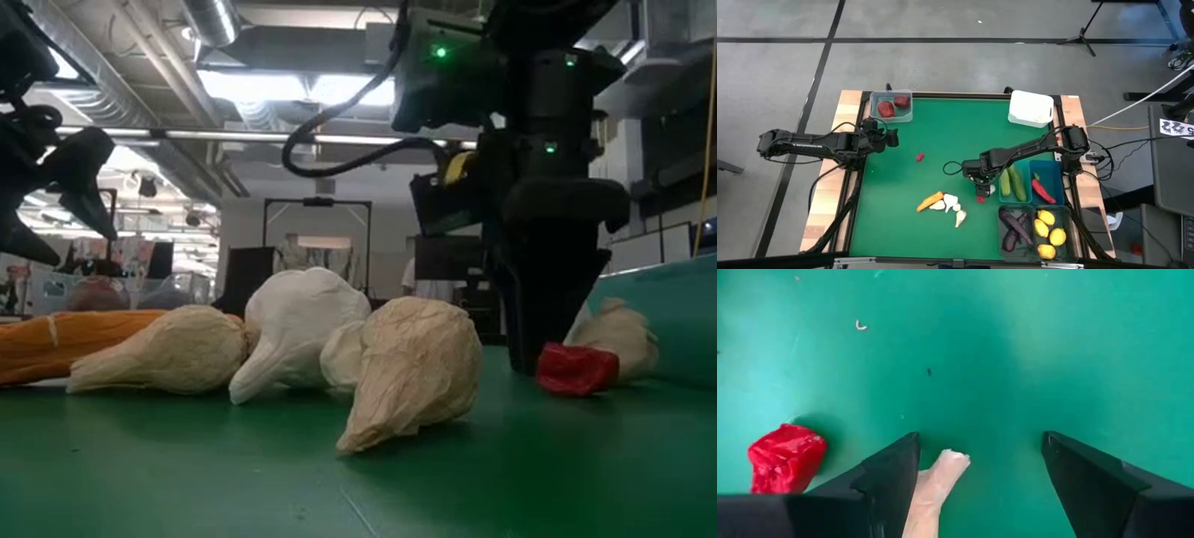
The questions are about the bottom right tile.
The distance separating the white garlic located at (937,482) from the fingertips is 2.6 cm.
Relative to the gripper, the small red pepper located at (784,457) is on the left.
